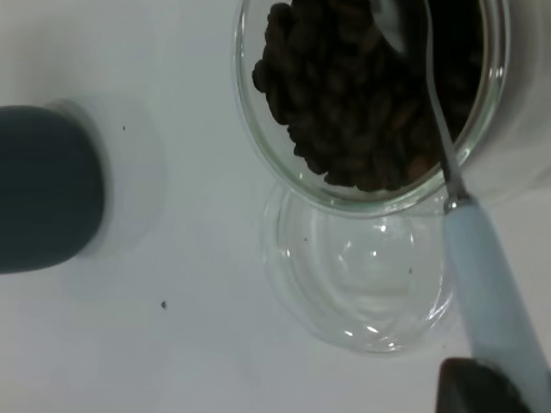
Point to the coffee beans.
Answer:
(354, 87)

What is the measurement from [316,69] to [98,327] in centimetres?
28.8

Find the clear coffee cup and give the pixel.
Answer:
(379,50)

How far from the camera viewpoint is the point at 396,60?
0.207 metres

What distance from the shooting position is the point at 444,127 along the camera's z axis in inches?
7.64

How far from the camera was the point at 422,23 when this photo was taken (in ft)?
0.655

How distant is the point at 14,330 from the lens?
0.531m

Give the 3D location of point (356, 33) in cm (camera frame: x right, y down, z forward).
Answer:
(2.2, -4.7, 21.0)

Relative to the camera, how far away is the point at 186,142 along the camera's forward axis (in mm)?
380

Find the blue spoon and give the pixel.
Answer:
[496,301]

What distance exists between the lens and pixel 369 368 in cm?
31.9

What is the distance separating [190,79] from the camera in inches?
14.66

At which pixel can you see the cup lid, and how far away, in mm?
(361,276), 316 mm

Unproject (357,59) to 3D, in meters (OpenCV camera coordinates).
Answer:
(0.023, -0.041, 0.211)

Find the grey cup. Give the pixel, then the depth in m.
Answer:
(5,190), 0.380 m

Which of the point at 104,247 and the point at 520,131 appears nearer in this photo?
the point at 520,131

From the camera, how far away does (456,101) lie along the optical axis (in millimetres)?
199

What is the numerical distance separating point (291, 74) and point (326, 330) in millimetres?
145

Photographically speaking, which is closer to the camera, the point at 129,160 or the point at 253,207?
the point at 253,207

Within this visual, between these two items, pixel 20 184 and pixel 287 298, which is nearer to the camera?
pixel 287 298

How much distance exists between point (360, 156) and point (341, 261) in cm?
10.9

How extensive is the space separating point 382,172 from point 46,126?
0.257m
